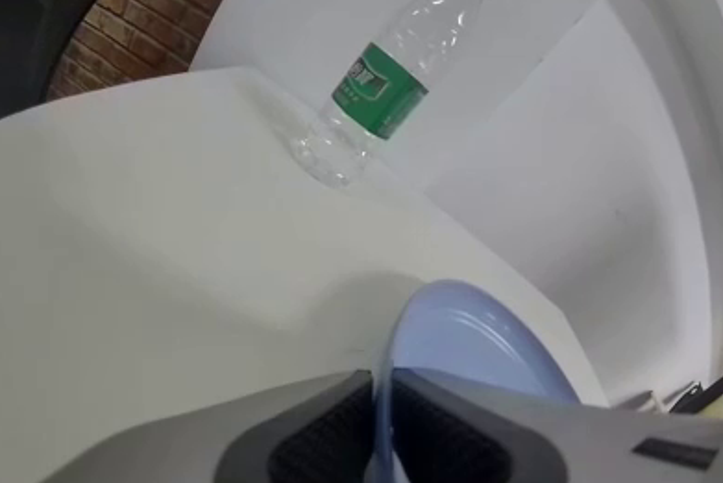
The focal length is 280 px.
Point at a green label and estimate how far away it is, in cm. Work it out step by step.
Position in the image: (376, 93)
Opposite edges: (355, 121), (401, 65)
Size in pixels = sqrt((401 - 355)^2 + (121 - 65)^2) = 72 px
Real size ≈ 5.4 cm
Depth = focal length * real size / size in pixels = 280 * 5.4 / 72 = 21.0 cm
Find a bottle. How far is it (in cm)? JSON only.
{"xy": [413, 54], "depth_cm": 18.5}
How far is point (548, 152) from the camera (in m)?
0.486
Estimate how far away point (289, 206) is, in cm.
19.5
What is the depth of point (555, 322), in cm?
47.7
